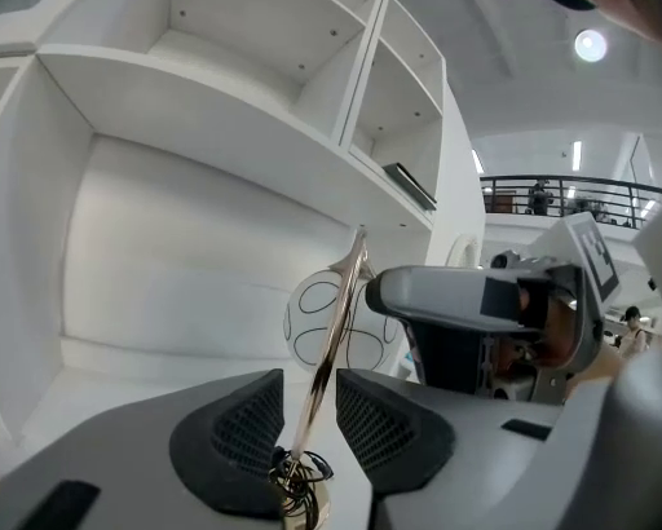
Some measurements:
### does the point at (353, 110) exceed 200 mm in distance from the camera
yes

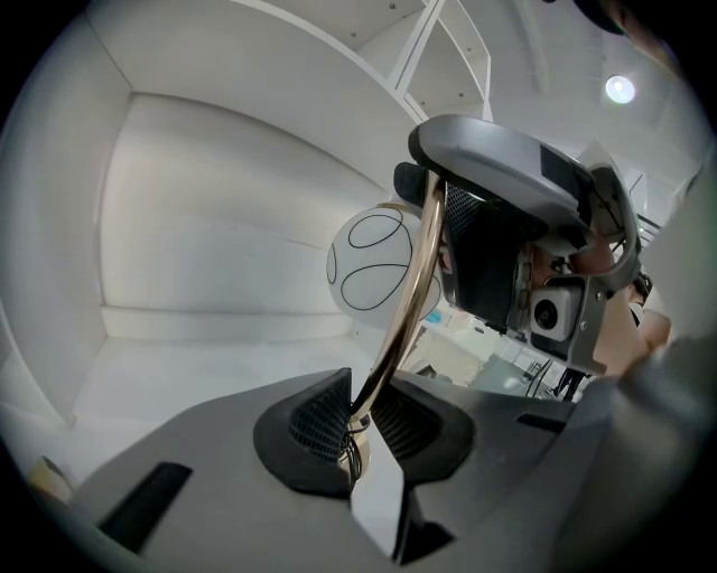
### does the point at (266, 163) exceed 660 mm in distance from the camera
no

